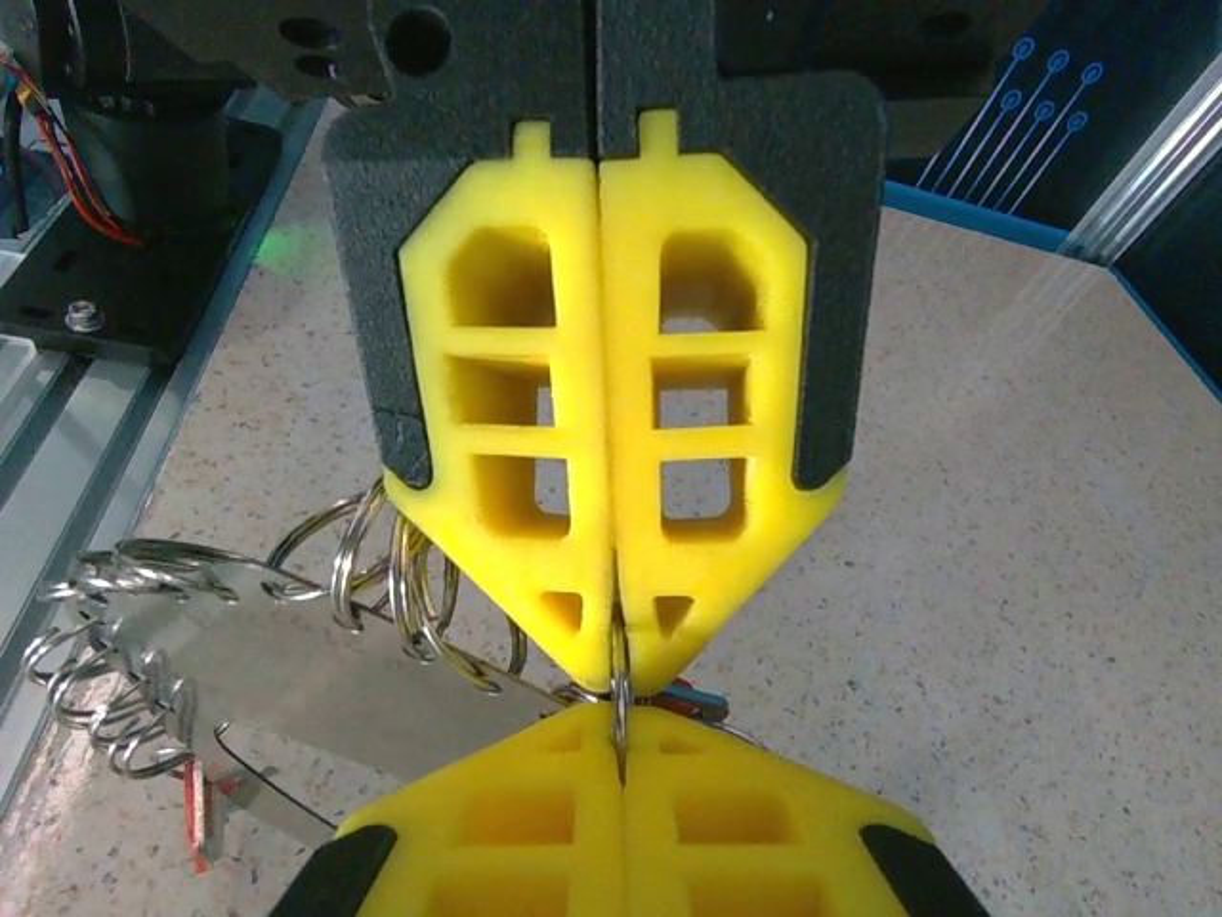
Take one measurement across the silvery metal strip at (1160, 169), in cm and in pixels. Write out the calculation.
Real size ~ 5.3 cm
Edges: (1139, 151), (1183, 188)
Size in pixels = sqrt((1183 - 1139)**2 + (188 - 151)**2) = 57 px
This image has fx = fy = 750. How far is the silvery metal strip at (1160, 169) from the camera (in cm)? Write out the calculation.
Distance from the camera = focal length * real size / size in pixels = 750 * 5.3 / 57 = 69.7 cm
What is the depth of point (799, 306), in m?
0.07
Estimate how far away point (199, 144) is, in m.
0.32
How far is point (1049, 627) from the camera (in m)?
0.37
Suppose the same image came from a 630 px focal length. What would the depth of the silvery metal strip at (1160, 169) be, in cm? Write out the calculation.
Distance from the camera = focal length * real size / size in pixels = 630 * 5.3 / 57 = 58.6 cm
